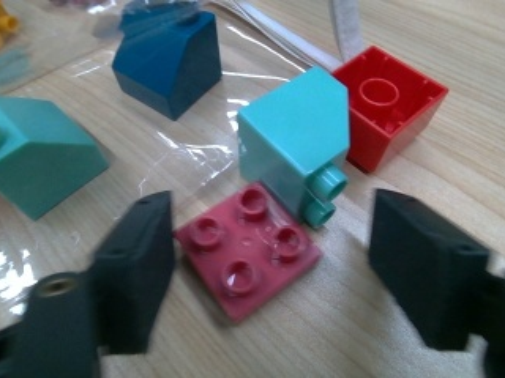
The flat dark-pink four-stud plate width? Use a full sentence.
A gripper closing on the flat dark-pink four-stud plate needs an opening of about 31 mm.
distance from camera to the light turquoise sloped brick at x=295, y=142? Use a full sentence.
The light turquoise sloped brick at x=295, y=142 lies at roughly 90 mm from the camera.
Give me the direct distance from the flat dark-pink four-stud plate at x=248, y=255 to the red brick at x=390, y=107. Use a full sentence.
Going straight from the flat dark-pink four-stud plate to the red brick at x=390, y=107 covers 65 mm.
